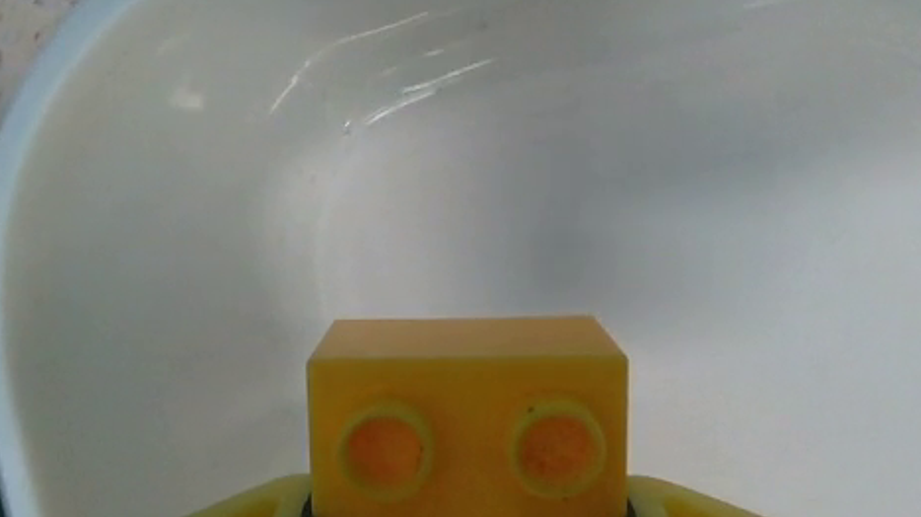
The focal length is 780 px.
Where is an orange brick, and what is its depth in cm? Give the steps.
Position in the image: (470, 425)
Edge pixels: (314, 508), (624, 508)
Apparent size = 624 − 314 = 310 px
Real size ≈ 3.0 cm
Depth = focal length × real size / apparent size = 780 × 3.0 / 310 = 7.5 cm
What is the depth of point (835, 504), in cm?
13.2
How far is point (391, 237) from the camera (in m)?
0.147
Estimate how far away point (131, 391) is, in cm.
11.6
